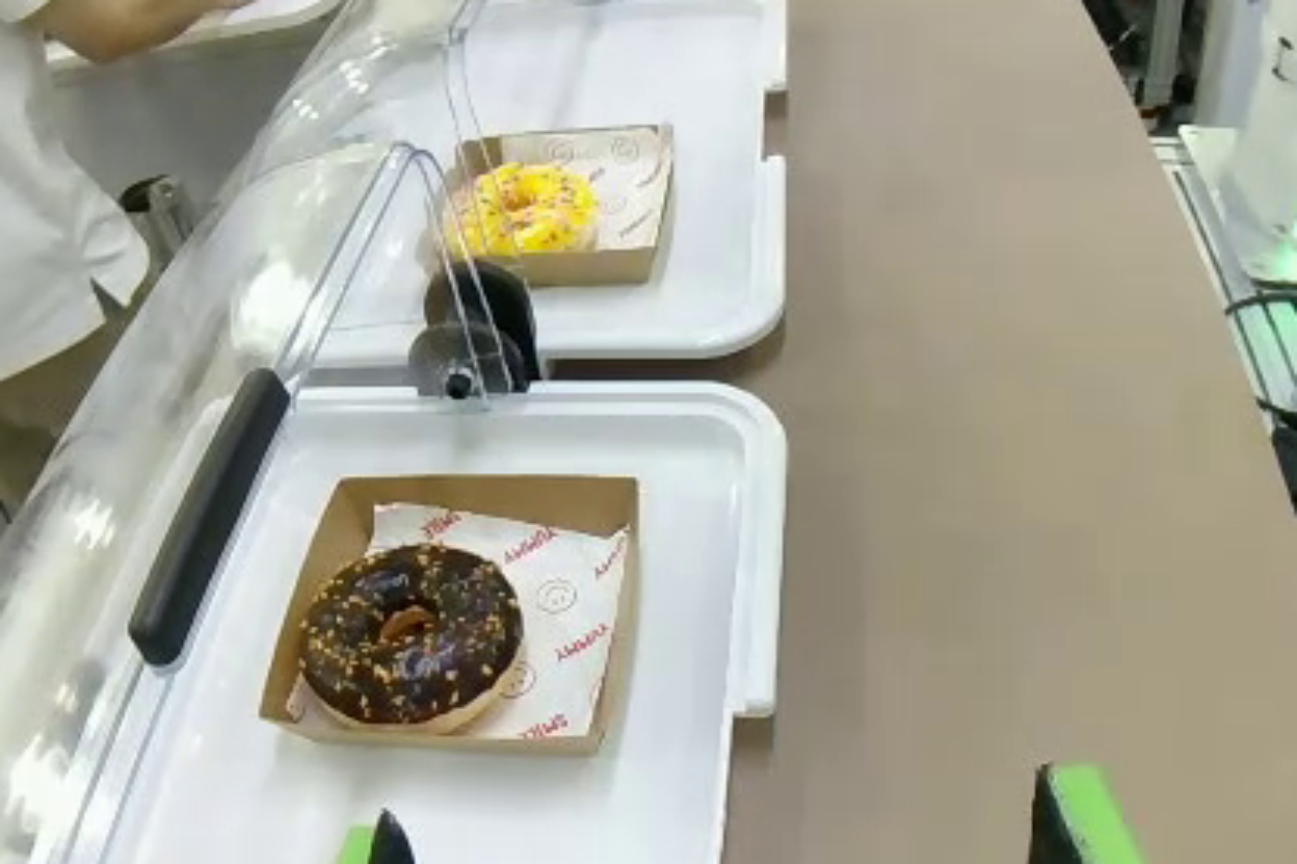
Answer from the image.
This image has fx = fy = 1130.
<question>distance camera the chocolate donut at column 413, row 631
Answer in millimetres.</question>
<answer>453 millimetres.</answer>
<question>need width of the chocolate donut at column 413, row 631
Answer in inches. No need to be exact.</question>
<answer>4 inches, roughly.</answer>
